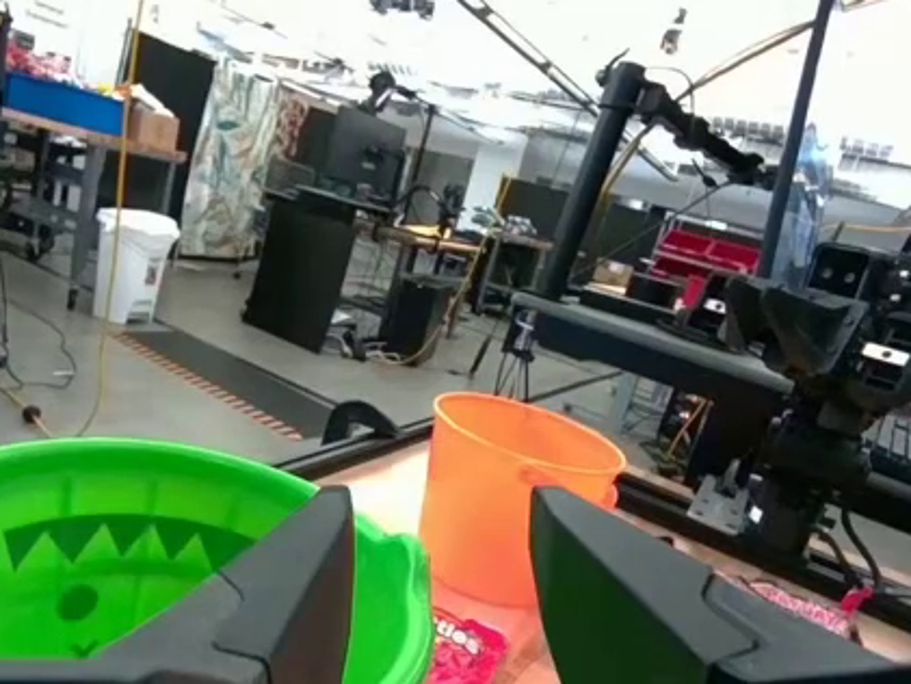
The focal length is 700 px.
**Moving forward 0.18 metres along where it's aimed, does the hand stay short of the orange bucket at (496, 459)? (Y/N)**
Y

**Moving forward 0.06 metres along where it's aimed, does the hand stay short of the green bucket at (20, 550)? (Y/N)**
Y

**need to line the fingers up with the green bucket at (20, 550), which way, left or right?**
left

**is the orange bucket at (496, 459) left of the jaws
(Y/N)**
N

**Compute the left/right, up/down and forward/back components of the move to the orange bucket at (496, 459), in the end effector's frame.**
0.064 metres to the right, 0.141 metres down and 0.316 metres forward

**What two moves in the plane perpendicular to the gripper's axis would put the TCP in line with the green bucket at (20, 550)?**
0.140 metres to the left and 0.084 metres down

